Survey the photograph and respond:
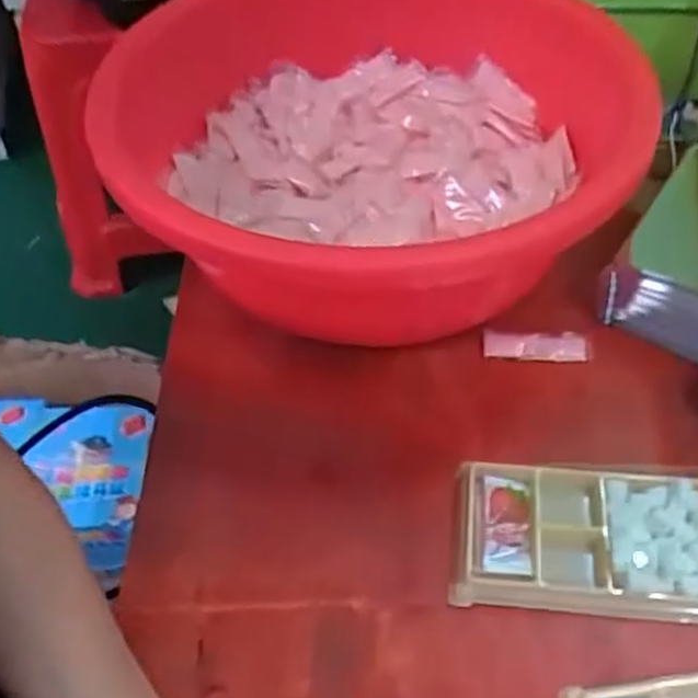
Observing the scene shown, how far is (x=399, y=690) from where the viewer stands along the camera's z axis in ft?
1.136

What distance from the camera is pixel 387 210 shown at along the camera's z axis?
1.665ft

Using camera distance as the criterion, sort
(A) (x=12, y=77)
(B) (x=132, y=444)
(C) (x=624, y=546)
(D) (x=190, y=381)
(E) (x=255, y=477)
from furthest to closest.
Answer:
(A) (x=12, y=77) > (B) (x=132, y=444) > (D) (x=190, y=381) > (E) (x=255, y=477) > (C) (x=624, y=546)

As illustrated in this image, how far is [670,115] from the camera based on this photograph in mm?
561

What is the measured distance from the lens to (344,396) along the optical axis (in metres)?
0.451

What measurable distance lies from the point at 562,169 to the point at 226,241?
0.781ft

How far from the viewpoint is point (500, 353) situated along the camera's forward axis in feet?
1.496

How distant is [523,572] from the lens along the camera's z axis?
367mm

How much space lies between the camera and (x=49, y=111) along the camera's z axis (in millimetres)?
1395

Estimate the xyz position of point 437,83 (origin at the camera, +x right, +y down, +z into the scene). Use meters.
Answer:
(0.063, -0.187, 0.551)

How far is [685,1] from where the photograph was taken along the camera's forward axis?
1.574 feet

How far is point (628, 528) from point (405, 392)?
142mm

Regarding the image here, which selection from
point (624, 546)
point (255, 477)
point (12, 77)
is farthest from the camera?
point (12, 77)

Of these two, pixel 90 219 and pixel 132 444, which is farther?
pixel 90 219

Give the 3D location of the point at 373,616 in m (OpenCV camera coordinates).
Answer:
(0.012, 0.128, 0.367)

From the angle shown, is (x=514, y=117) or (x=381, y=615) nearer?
(x=381, y=615)

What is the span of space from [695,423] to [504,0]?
29.5 centimetres

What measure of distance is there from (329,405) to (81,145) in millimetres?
1072

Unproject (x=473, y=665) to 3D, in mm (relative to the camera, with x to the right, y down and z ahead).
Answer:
(58, 147, 351)

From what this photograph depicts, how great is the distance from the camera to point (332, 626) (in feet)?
1.201

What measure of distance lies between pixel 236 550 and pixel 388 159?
0.895 ft

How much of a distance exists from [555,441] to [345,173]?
226 mm

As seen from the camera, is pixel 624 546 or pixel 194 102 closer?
pixel 624 546
